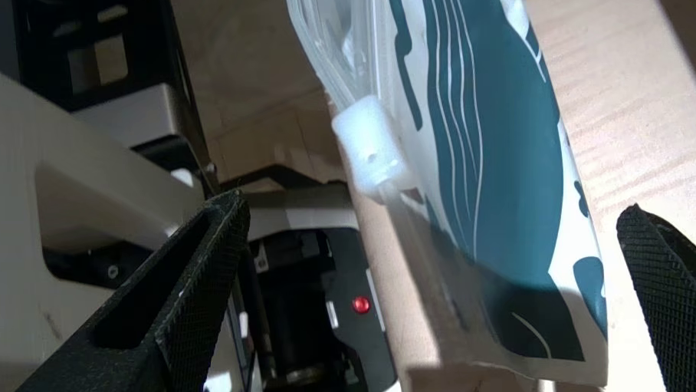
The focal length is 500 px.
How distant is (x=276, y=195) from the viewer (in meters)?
0.86

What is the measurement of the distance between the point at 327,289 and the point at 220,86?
0.67 m

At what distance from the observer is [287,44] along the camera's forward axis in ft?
4.10

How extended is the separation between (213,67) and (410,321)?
1.17 metres

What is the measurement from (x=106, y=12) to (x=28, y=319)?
38.0 centimetres

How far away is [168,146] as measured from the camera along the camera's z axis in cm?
44.6

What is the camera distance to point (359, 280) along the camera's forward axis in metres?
0.83

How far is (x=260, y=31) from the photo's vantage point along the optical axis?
1.28 m

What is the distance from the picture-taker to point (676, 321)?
86mm

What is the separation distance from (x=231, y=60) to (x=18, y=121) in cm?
108.1

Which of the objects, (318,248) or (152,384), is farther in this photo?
(318,248)

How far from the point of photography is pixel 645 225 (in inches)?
3.95

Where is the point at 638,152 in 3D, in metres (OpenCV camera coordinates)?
(0.157, -0.024, 0.254)

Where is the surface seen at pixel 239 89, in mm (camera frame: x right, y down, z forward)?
(-257, -256, 1248)

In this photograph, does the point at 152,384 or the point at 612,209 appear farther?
the point at 612,209

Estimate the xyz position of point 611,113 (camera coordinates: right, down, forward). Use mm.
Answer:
(147, -46, 266)

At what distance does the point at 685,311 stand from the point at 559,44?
241 mm

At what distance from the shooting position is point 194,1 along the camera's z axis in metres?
1.39

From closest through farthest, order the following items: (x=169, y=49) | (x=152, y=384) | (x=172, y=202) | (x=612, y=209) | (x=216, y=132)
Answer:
(x=152, y=384) < (x=612, y=209) < (x=172, y=202) < (x=169, y=49) < (x=216, y=132)

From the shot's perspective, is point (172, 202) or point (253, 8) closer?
point (172, 202)

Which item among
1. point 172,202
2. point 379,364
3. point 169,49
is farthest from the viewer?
point 379,364

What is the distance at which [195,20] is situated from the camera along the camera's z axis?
136.5cm

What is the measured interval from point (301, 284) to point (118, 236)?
1.675 ft
